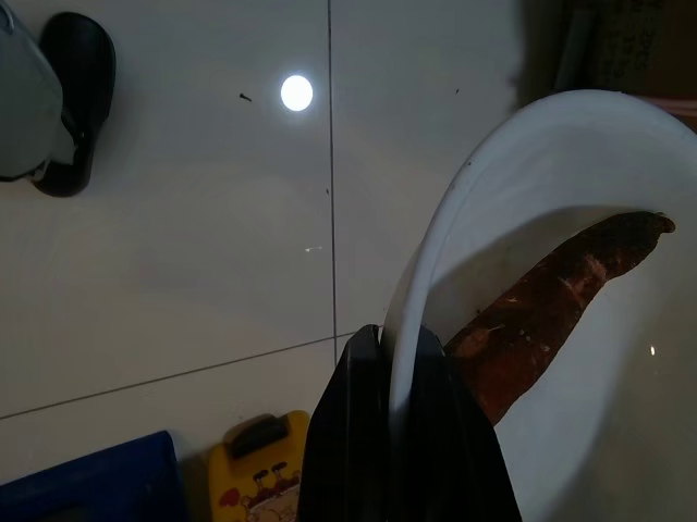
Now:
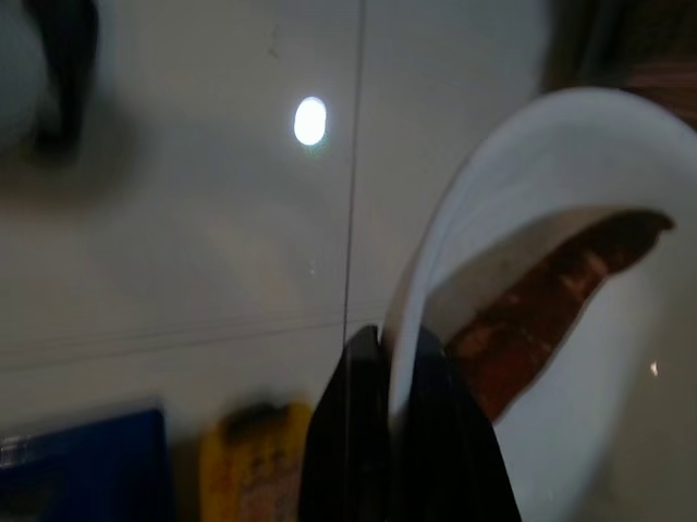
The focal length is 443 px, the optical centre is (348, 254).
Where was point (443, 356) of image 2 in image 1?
on the gripper
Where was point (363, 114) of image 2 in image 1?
[340, 145]
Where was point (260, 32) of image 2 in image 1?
[233, 79]
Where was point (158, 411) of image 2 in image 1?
[166, 432]
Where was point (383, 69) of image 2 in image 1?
[358, 99]
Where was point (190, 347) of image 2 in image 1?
[191, 375]
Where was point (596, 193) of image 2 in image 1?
moved
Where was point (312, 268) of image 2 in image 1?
[300, 292]
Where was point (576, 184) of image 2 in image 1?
moved
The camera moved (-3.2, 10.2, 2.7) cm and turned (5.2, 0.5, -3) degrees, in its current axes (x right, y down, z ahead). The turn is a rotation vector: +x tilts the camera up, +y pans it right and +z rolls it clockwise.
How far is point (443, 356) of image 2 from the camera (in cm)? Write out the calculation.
Match in image 1: it moves with the camera, so can't triangulate
Depth ≈ 8.1 cm
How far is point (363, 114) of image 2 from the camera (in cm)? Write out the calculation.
Match in image 1: (340, 145)
Lens distortion: small
With the camera's turn undone = (340, 145) rotated by (-5.2, -0.5, 3) degrees = (341, 186)
Parallax in y = 186 - 114 = 72 px
Pixels from centre = 186 - 254 = -68 px
Depth = (focal length × move down - pixels from centre × move ahead) / parallax = (443 × 10.2 - (-68) × 2.7) / 72 = (4518.6 - (-183.6)) / 72 = 4702.2 / 72 = 65.3 cm
